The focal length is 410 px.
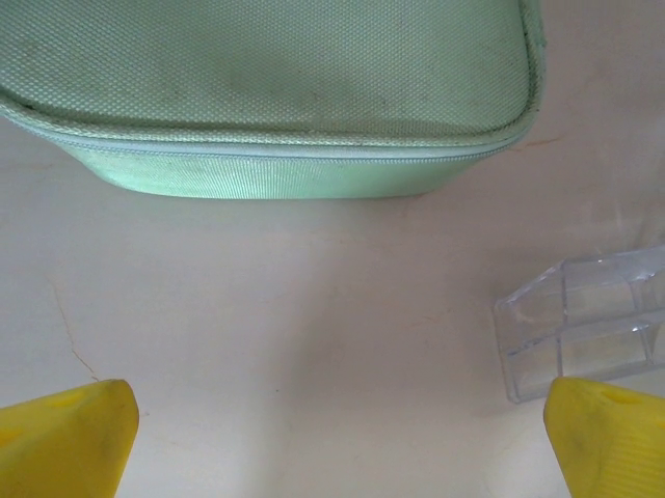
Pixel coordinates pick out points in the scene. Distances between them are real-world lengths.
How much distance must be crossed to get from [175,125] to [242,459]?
17.3 cm

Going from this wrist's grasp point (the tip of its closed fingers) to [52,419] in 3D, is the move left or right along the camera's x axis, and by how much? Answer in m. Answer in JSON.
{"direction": "left", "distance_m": 0.052}

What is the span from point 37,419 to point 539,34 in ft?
0.711

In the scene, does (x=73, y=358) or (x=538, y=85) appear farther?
(x=73, y=358)

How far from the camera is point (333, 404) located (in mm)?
228

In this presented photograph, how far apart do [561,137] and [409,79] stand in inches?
6.89

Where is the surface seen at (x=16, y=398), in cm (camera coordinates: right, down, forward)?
(-15.7, 7.5, 20.0)

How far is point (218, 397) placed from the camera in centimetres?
21.8

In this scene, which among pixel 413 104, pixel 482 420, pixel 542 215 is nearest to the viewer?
pixel 413 104

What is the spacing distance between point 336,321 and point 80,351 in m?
0.134

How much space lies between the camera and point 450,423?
24.0cm

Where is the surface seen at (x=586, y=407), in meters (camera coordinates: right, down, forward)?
(0.050, 0.031, 0.079)

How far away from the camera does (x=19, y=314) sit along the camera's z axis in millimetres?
204

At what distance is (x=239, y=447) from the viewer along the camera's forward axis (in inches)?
8.55

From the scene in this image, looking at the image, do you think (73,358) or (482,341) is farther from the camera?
(482,341)

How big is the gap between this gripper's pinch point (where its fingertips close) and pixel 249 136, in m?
0.096

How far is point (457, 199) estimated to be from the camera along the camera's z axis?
25.6cm

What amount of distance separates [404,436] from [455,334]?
0.066 metres

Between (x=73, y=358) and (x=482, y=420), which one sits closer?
(x=73, y=358)

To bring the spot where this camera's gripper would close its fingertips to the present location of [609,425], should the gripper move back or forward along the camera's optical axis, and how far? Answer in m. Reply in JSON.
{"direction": "back", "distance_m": 0.020}

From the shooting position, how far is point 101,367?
0.209 meters

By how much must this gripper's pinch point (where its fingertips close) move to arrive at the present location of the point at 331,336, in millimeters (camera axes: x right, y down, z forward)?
(-2, 15, 139)

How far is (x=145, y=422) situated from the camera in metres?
0.210

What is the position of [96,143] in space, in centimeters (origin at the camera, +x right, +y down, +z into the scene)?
(-8.2, -3.6, 14.1)

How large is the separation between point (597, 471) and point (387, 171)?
13.1cm

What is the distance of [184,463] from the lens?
0.694ft

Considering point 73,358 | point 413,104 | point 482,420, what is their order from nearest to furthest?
1. point 413,104
2. point 73,358
3. point 482,420
